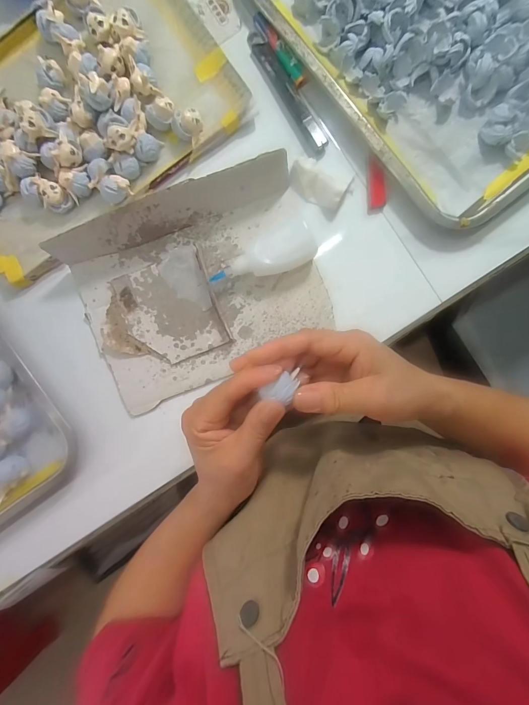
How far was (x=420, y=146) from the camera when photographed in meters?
0.323

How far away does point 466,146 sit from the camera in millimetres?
320

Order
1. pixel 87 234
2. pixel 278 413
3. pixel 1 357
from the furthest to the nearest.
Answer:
pixel 1 357, pixel 87 234, pixel 278 413

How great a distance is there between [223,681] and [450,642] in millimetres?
119

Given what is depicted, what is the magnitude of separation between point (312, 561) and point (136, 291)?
0.283 meters

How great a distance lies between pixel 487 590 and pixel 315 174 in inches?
13.27

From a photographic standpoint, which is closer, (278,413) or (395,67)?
(278,413)

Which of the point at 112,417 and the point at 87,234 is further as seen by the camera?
the point at 112,417

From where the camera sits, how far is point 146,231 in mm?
322

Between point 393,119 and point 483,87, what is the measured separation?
0.269 ft

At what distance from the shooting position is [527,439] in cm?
27.1

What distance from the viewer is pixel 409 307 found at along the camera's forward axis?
1.113 feet

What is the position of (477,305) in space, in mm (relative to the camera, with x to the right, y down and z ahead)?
(468, -102, 726)

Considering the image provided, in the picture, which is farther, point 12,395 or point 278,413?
point 12,395

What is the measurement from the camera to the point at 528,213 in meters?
0.321

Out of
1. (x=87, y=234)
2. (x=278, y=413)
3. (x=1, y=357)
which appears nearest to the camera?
(x=278, y=413)

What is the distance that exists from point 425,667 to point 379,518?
0.245 ft

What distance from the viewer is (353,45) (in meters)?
0.309

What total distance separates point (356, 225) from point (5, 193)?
1.182 ft

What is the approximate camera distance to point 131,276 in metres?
0.333

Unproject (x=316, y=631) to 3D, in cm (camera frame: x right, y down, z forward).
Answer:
(3.0, 16.0, 18.9)

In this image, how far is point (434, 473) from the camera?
228 mm

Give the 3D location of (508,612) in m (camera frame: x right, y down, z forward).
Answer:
(0.123, 0.131, 0.167)
